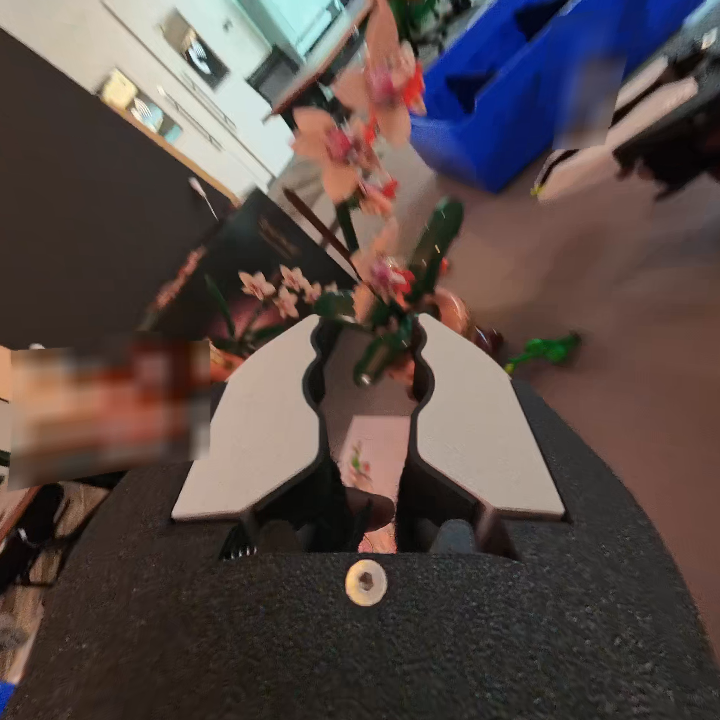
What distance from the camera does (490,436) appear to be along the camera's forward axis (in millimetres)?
77

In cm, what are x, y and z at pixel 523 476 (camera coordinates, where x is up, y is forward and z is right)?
(-2.2, 6.9, 3.2)

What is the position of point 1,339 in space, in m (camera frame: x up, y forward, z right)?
(0.024, 0.363, -0.367)

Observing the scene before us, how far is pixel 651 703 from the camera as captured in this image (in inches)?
1.60

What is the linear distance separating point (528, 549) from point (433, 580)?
0.019 m

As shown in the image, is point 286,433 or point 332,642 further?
point 286,433

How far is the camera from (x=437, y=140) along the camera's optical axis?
373 millimetres

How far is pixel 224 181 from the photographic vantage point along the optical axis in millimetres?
4497

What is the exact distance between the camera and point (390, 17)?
0.437 ft

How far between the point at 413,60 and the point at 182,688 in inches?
7.73

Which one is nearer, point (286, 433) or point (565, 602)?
point (565, 602)

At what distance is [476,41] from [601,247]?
373 millimetres

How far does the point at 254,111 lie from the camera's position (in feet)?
15.112

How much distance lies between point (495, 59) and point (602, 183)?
0.299 m

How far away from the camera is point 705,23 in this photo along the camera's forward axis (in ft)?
0.576

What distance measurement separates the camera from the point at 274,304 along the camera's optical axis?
39.2cm

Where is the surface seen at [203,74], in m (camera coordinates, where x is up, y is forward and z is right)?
(3.614, 4.192, -1.955)

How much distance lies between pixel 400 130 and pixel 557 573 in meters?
0.166

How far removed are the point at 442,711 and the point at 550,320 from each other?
281 mm

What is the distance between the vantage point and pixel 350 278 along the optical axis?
465 millimetres

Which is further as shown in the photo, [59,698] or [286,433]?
[286,433]
